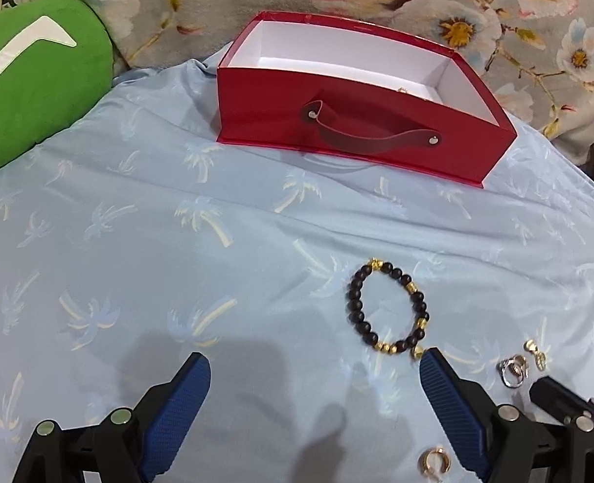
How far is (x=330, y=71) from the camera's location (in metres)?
0.428

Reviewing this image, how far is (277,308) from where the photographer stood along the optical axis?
0.593 feet

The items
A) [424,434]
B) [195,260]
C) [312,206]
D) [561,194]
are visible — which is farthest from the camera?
[561,194]

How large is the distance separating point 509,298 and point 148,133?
40.1 centimetres

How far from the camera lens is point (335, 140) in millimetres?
272

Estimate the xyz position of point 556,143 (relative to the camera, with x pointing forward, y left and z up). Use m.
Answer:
(0.481, -0.597, 0.251)

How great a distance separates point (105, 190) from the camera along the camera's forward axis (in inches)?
9.20

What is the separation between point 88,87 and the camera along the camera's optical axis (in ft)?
1.099

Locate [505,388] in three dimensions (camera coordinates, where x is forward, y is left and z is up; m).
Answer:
(0.154, -0.144, -0.099)

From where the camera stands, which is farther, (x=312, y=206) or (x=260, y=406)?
(x=312, y=206)

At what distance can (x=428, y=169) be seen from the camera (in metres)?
0.320

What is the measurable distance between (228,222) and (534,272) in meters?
0.295

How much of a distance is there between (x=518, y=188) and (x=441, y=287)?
0.287 metres

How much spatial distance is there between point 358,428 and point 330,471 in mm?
28

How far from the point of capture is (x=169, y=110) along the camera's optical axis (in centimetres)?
32.8

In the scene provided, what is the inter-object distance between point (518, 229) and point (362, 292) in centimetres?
23.4

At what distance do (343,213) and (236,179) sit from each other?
0.319 feet

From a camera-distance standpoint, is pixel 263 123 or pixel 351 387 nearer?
pixel 351 387

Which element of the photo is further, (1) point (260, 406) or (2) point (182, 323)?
(2) point (182, 323)

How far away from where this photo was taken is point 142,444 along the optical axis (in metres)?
0.058

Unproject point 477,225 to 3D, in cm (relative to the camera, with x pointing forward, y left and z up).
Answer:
(27.2, -18.6, 2.0)

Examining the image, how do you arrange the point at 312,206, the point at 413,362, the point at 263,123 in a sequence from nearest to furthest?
the point at 413,362
the point at 312,206
the point at 263,123

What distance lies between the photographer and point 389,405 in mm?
145
